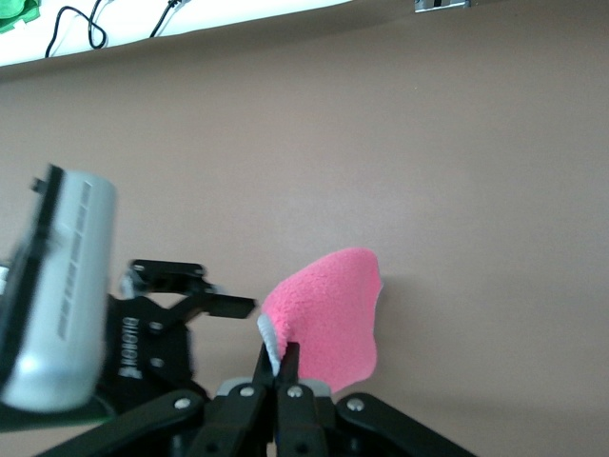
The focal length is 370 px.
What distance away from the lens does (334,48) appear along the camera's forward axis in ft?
1.948

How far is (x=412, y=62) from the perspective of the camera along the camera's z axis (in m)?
0.556

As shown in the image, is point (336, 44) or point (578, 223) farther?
point (336, 44)

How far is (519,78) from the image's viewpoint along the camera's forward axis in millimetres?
511

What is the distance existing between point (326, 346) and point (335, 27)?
574 millimetres

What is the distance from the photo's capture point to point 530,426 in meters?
0.448

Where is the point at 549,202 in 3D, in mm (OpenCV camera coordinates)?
(318, -36, 479)

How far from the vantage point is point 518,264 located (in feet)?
1.570

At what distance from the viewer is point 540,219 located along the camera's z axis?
479mm

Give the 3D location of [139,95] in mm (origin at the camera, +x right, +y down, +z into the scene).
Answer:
(-315, -252, 687)

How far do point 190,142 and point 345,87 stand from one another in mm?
281

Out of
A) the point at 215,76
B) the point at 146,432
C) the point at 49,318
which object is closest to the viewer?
the point at 146,432

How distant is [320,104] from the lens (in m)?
0.587

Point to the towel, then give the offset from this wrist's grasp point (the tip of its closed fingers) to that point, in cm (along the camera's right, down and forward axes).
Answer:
[328, 325], offset (2.1, -1.4, 1.5)

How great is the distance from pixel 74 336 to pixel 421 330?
1.408 feet

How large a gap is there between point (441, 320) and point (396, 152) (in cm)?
24.6

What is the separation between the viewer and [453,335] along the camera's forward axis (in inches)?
19.18

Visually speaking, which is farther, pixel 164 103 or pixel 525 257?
pixel 164 103
